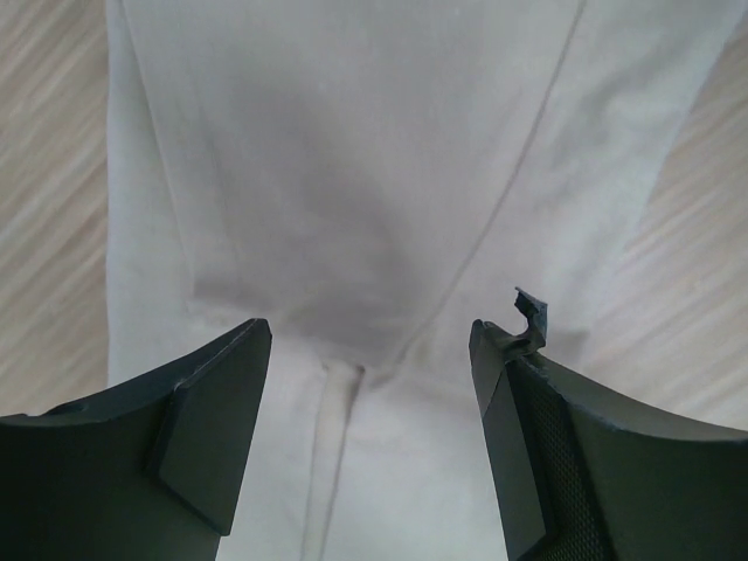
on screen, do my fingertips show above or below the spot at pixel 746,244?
Below.
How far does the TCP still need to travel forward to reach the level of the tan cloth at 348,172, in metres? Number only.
0.083
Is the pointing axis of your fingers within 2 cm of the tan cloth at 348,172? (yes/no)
Yes.
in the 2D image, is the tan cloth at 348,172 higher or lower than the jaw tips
Higher.
